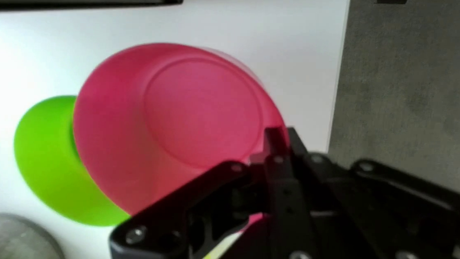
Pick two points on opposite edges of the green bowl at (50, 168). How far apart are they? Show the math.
True size ≈ 11.3 cm
Edge pixels: (34, 105), (88, 224)
Size in the image = √((88 - 34)² + (224 - 105)²) = 131 px
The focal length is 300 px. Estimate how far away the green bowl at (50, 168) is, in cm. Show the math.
Distance = focal length · true size / size in the image = 300 · 11.3 / 131 = 25.9 cm
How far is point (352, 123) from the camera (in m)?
1.033
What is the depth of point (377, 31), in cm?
93.1
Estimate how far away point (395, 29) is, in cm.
92.2
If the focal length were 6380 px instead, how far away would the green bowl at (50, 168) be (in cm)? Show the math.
Distance = focal length · true size / size in the image = 6380 · 11.3 / 131 = 550.3 cm
